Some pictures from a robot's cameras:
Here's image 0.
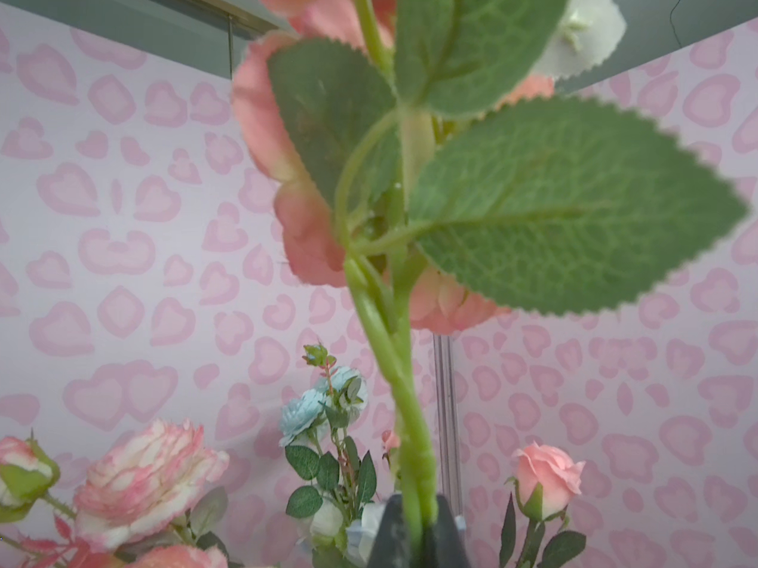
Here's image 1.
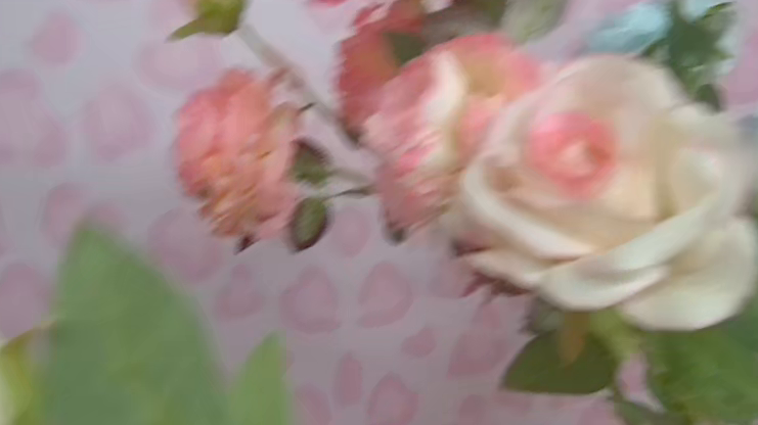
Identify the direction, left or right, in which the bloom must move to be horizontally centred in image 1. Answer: Left.
